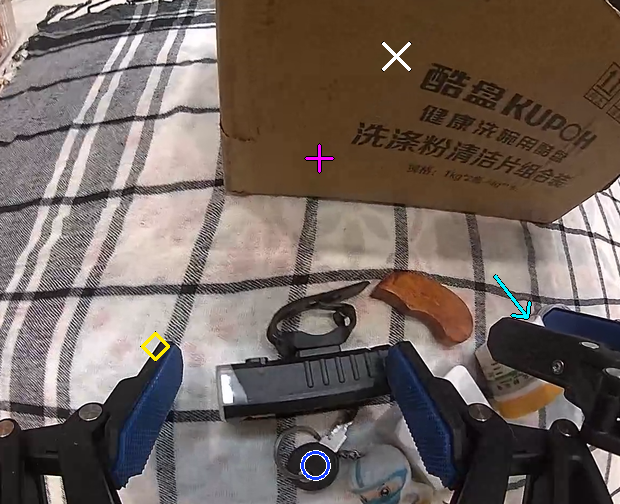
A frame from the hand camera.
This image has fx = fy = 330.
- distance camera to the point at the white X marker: 0.087 meters
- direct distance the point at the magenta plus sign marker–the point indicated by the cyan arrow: 0.155 meters
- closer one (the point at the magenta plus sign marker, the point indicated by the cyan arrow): the point at the magenta plus sign marker
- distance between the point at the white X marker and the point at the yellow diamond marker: 0.147 meters
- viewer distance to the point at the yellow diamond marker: 0.131 meters
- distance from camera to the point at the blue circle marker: 0.119 meters
